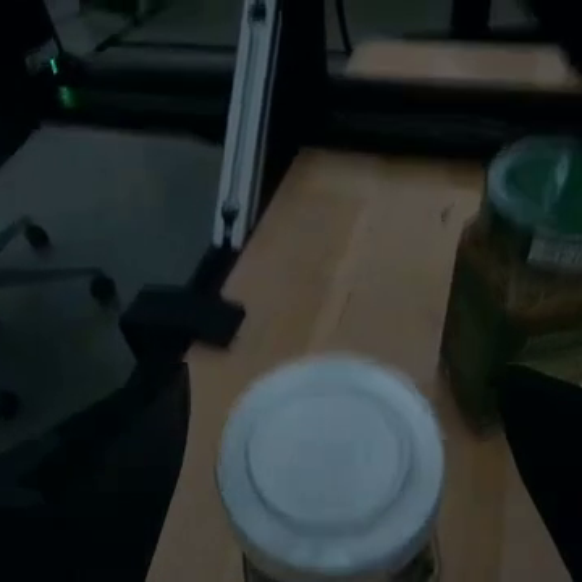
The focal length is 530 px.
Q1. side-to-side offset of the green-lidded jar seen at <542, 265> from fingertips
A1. Right by 5.6 cm.

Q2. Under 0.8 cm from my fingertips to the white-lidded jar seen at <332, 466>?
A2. No.

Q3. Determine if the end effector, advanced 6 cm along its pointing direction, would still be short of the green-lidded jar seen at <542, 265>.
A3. No.

